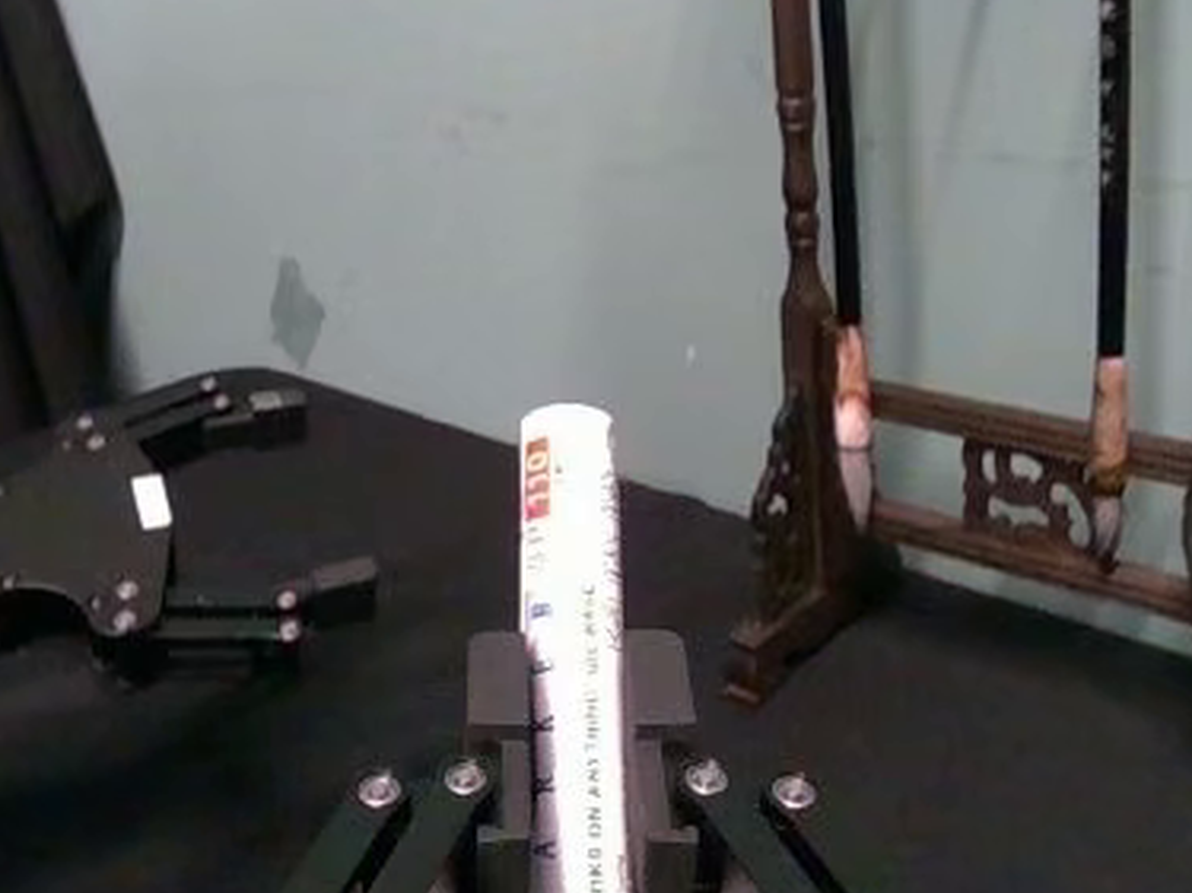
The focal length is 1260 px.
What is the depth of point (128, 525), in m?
0.341
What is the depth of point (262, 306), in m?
0.853
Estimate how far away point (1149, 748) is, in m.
0.393
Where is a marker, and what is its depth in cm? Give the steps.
Location: (570, 589)
Edge pixels: (530, 665), (623, 661)
Apparent size = √((623 − 530)² + (665 − 661)²) = 93 px
Actual size ≈ 1.1 cm
Distance from the camera = focal length × actual size / apparent size = 1260 × 1.1 / 93 = 14.9 cm
